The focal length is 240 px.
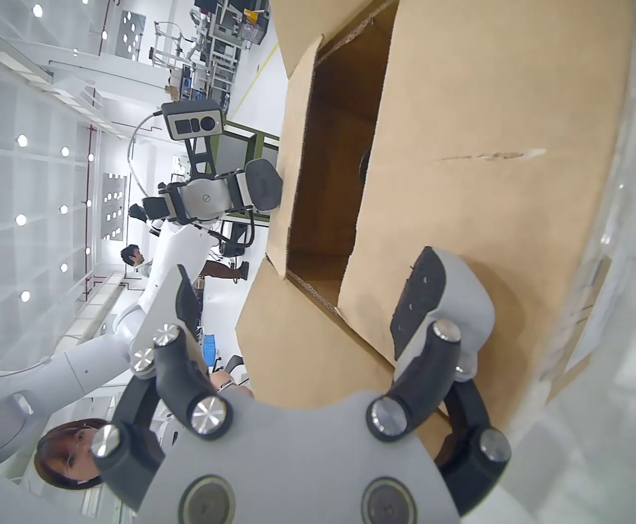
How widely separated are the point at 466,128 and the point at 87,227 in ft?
25.391

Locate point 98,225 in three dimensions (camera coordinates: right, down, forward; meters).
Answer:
(-5.191, -0.651, 5.611)

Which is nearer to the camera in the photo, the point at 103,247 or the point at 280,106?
the point at 280,106

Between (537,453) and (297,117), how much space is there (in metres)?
0.387

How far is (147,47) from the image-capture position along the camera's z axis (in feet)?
15.564

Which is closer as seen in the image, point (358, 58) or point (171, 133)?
point (358, 58)

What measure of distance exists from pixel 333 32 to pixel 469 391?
0.270 metres

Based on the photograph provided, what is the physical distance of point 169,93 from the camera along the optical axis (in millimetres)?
4864

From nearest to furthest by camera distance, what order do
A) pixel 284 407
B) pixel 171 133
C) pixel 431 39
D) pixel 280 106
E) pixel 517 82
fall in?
pixel 517 82, pixel 431 39, pixel 284 407, pixel 171 133, pixel 280 106

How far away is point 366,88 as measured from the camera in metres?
0.267

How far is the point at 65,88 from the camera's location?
13.574 ft

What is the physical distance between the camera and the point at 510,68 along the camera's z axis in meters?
0.081

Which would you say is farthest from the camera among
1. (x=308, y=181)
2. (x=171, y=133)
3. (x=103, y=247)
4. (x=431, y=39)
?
(x=103, y=247)

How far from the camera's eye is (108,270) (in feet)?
18.926

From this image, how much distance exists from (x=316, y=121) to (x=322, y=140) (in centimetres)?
2.6

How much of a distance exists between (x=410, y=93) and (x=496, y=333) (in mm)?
123

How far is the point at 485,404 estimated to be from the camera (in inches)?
3.47

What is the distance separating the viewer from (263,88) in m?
3.193

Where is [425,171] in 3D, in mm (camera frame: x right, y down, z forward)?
(58, -40, 116)

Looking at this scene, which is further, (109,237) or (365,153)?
(109,237)

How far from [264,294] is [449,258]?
0.256 m

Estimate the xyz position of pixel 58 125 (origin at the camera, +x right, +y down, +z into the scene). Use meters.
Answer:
(-5.323, -2.703, 4.575)

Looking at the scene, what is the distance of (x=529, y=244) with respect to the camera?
0.079 metres
